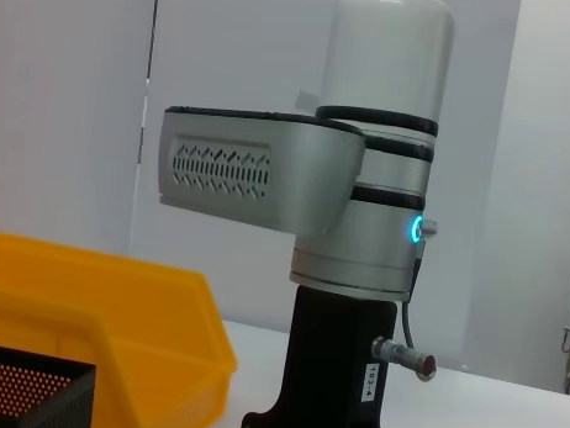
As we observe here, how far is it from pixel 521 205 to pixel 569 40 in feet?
1.855

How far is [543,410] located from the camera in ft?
2.356

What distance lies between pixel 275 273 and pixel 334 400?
52.5cm

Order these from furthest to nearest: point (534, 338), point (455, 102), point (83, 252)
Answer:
1. point (534, 338)
2. point (455, 102)
3. point (83, 252)

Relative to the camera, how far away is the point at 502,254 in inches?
104.03

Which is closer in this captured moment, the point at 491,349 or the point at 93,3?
the point at 93,3

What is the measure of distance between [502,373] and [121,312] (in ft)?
7.678

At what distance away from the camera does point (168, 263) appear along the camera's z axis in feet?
2.965

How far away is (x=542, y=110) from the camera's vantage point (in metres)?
2.584

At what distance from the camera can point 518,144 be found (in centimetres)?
260.9

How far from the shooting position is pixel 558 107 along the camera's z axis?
2570 mm

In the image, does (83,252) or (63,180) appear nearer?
(83,252)

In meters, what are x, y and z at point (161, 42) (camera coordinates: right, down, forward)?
(-0.147, -0.204, 0.891)

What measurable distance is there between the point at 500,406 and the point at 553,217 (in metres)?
2.008

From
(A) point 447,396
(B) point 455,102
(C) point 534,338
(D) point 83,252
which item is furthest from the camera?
(C) point 534,338

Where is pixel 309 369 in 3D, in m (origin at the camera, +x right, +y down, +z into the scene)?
(0.011, 0.074, 0.356)

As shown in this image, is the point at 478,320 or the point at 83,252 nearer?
the point at 83,252

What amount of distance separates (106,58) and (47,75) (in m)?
0.110

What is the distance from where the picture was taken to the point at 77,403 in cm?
33.7

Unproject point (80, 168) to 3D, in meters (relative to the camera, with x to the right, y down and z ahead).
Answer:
(-0.215, -0.048, 0.784)

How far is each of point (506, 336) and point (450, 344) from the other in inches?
76.15

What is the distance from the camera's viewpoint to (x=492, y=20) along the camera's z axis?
0.803 metres

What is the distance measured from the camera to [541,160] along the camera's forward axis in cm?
259.2
